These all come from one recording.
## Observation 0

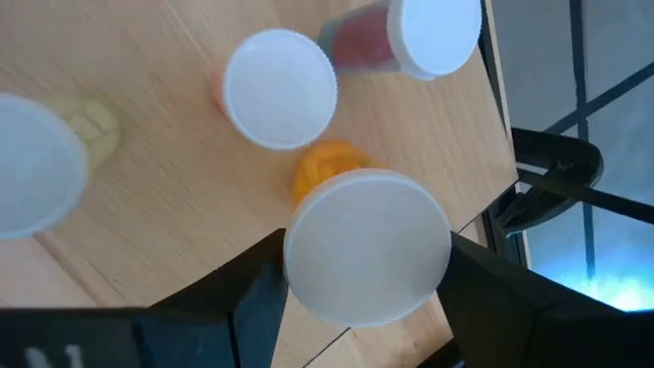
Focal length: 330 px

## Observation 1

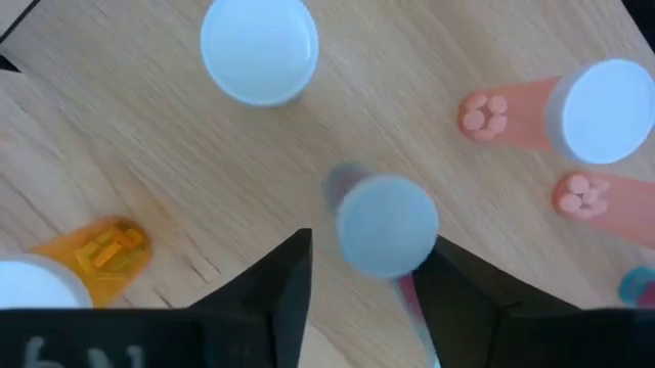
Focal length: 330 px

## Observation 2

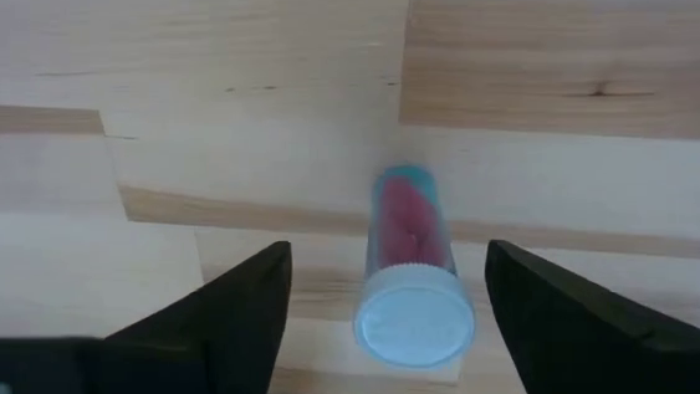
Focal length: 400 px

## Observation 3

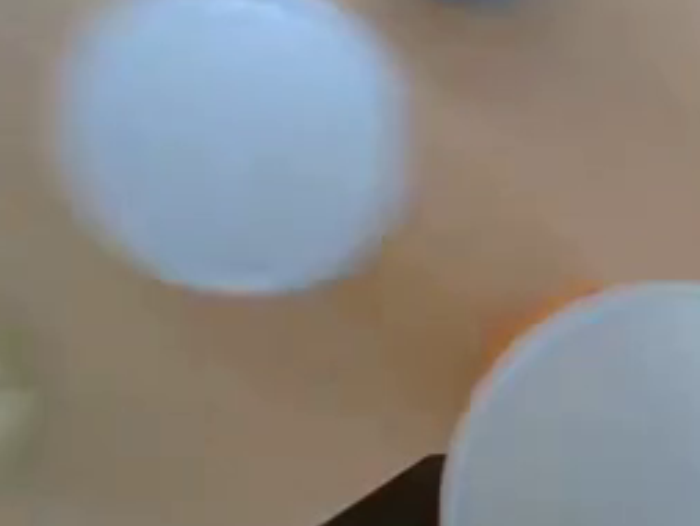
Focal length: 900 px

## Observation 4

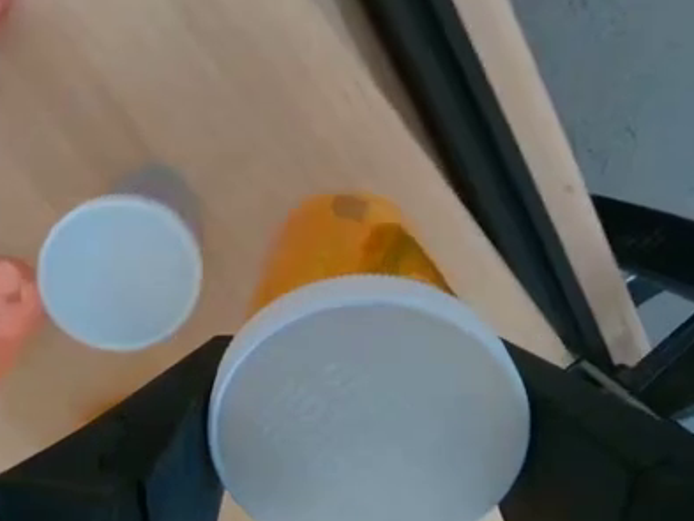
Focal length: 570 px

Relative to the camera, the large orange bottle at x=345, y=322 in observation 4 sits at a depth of 77mm.
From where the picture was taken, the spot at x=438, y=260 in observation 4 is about 173mm away.
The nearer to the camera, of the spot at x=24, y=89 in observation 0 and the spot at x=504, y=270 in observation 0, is the spot at x=504, y=270 in observation 0.
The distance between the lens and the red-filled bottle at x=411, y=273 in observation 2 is 84mm.
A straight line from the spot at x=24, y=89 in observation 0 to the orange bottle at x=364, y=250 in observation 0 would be 115mm long.
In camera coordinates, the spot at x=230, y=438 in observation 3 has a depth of 143mm.
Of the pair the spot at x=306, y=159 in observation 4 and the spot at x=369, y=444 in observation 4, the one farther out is the spot at x=306, y=159 in observation 4.
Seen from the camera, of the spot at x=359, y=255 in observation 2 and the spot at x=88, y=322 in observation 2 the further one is the spot at x=88, y=322 in observation 2.
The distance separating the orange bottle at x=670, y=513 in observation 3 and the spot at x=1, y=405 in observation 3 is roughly 95mm.
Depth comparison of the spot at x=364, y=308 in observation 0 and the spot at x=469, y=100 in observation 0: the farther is the spot at x=469, y=100 in observation 0.
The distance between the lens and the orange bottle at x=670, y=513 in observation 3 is 78mm.
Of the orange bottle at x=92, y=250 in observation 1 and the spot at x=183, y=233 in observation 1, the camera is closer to the orange bottle at x=92, y=250 in observation 1.
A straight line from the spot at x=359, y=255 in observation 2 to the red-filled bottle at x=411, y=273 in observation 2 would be 69mm long.
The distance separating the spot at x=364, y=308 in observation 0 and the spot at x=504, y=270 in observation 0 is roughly 37mm.
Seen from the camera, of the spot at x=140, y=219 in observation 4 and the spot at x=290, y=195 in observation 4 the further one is the spot at x=290, y=195 in observation 4.
